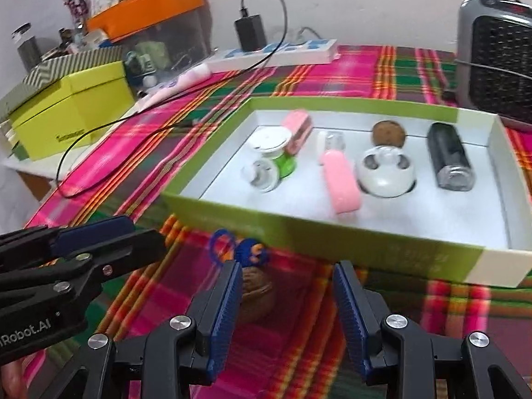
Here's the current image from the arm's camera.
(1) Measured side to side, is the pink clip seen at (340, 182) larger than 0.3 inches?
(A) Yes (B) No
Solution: A
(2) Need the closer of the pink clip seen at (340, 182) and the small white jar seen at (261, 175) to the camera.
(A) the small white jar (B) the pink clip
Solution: B
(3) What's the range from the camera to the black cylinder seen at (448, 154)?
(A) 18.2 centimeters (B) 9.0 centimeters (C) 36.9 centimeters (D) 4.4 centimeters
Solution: A
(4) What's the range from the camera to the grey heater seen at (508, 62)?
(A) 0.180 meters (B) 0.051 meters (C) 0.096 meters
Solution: A
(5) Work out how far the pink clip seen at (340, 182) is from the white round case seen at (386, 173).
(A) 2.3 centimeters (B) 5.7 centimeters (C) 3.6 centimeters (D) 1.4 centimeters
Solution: C
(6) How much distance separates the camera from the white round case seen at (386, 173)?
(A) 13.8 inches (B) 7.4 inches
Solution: B
